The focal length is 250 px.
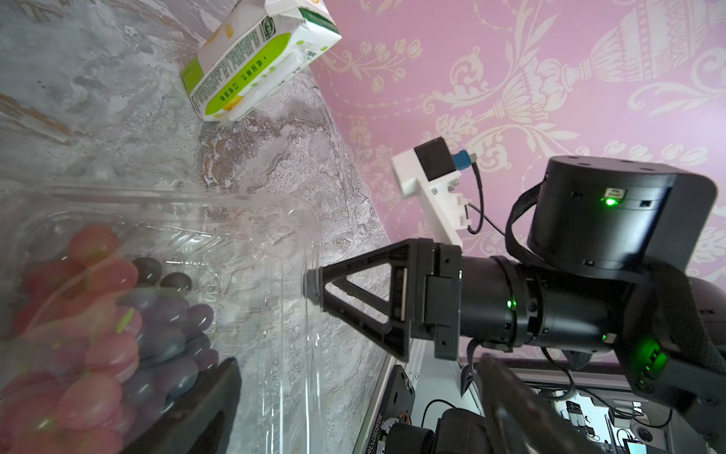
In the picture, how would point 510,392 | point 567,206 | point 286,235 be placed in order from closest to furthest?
point 510,392, point 567,206, point 286,235

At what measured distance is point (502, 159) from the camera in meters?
0.418

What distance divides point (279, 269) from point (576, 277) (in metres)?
0.250

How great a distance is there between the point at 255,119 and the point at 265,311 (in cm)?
19.7

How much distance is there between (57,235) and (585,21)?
0.543 metres

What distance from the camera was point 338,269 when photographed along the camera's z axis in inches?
6.52

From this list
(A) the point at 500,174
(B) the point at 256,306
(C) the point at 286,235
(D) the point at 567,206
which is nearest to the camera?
(D) the point at 567,206

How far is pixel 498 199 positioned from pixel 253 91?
0.415 meters

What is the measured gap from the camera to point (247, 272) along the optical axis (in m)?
0.244

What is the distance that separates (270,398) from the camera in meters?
0.236

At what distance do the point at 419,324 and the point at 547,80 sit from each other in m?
0.389

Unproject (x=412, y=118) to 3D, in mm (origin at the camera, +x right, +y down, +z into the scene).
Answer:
(91, -170, 443)

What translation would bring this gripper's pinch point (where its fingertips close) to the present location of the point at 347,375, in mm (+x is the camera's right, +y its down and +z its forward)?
(-16, 130, 228)

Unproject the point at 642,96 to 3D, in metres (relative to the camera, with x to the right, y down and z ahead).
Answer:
(0.362, -0.152, 0.325)

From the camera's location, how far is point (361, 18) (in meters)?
0.404

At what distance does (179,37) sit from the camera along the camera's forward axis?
237 millimetres

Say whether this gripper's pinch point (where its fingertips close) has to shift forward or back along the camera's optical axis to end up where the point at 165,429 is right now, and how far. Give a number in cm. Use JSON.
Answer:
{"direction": "back", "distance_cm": 3.2}

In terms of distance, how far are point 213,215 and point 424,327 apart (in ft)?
0.650

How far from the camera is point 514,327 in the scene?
0.513 ft

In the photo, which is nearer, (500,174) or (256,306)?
(256,306)

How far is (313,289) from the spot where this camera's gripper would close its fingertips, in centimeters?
8.2

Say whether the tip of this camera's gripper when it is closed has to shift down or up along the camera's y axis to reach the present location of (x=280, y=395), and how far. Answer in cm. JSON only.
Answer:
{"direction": "down", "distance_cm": 10.5}

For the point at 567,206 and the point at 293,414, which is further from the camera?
the point at 293,414

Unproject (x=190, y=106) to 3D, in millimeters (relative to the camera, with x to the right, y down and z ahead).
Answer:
(-155, -100, 233)

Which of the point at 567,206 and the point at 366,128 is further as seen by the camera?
the point at 366,128

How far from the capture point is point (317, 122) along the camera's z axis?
0.382m

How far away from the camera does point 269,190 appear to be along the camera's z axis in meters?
0.285
